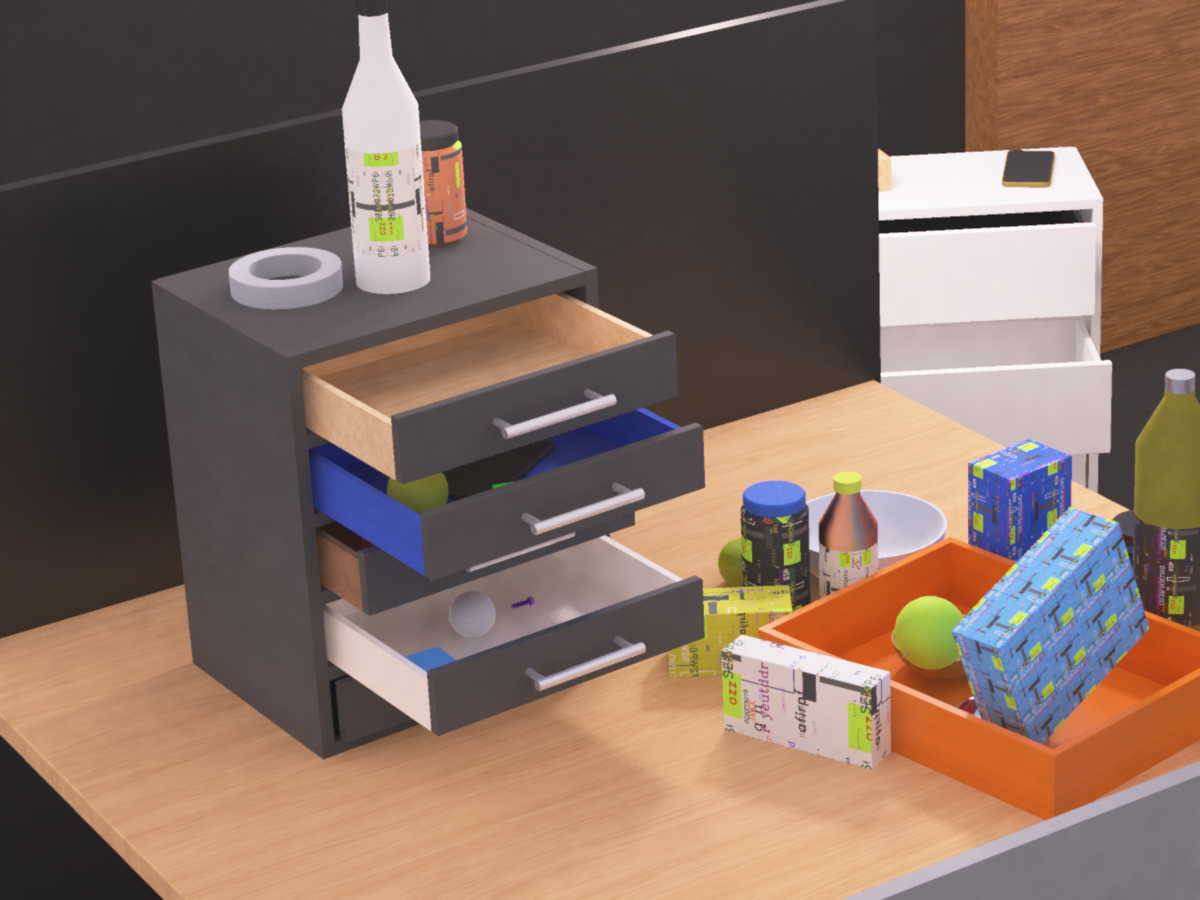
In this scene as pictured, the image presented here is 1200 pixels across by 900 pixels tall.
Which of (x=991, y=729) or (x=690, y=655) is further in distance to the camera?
(x=690, y=655)

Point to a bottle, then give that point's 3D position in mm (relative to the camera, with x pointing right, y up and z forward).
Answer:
(384, 165), at (-215, 284, 3235)

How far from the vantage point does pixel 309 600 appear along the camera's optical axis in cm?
324.8

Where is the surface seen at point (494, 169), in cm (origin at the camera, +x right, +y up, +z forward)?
(-12.2, 32.6, 375.9)

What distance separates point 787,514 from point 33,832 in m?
0.956

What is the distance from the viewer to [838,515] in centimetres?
346.3

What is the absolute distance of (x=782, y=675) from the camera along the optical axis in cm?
327.0

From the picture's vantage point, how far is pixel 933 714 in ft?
10.560

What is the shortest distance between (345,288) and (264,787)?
51.4 cm

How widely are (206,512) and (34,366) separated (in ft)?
0.937

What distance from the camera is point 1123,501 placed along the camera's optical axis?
5580 mm

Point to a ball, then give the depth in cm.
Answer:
(472,614), 330.1 cm

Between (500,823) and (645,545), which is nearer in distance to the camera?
(500,823)

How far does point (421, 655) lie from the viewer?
320.6 centimetres

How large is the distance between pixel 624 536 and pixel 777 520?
33.7 centimetres

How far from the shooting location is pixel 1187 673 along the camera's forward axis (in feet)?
10.983

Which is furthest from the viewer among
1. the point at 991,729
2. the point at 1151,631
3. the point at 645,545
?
the point at 645,545

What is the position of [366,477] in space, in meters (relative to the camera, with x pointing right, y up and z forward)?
(-0.237, -0.028, 3.289)

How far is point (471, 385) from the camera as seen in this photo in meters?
3.275
